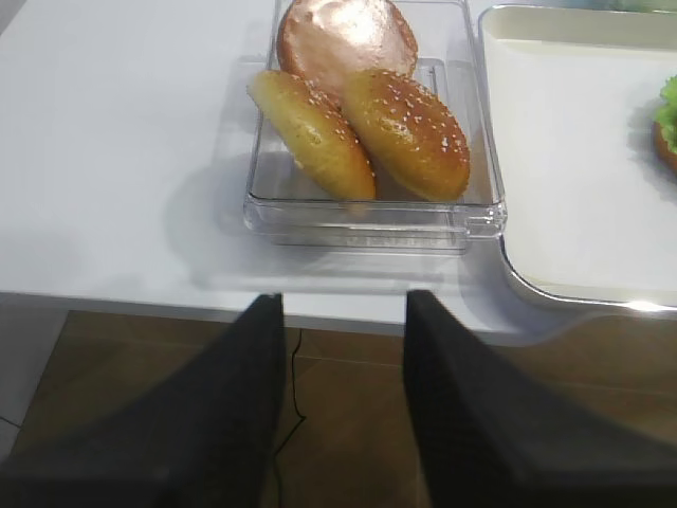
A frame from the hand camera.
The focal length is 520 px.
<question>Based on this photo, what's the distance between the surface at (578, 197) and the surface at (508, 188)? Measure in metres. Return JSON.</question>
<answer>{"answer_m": 0.047}</answer>
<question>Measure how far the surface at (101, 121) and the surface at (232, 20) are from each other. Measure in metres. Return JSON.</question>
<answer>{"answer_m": 0.154}</answer>
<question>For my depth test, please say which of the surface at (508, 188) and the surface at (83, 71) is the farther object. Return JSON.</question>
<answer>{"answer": "surface at (83, 71)"}</answer>
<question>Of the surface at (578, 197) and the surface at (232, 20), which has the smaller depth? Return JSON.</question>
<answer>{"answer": "surface at (578, 197)"}</answer>
